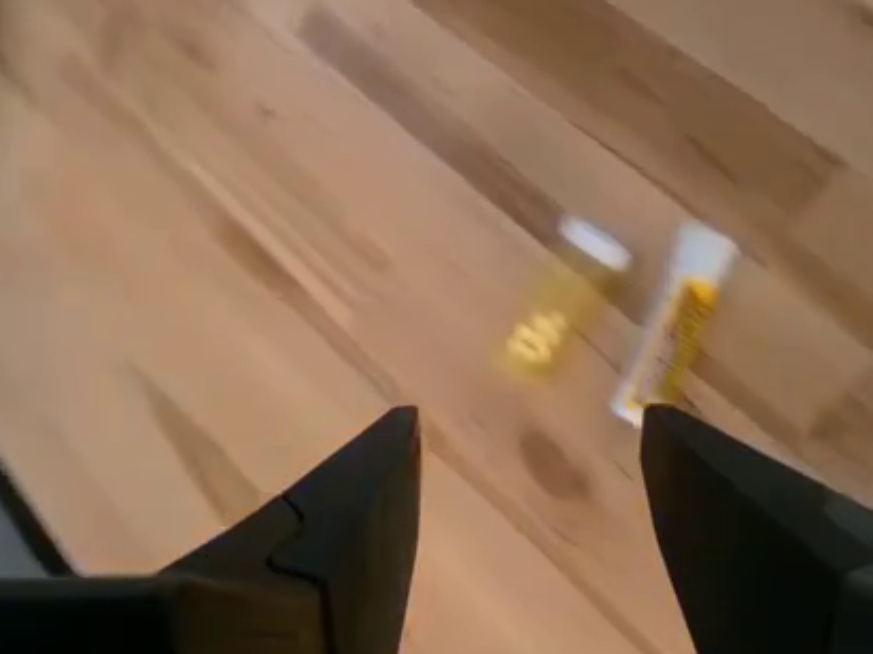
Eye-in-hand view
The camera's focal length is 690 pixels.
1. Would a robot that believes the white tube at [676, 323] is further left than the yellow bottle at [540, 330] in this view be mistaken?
yes
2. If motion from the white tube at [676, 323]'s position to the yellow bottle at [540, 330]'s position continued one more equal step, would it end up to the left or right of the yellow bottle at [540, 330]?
left
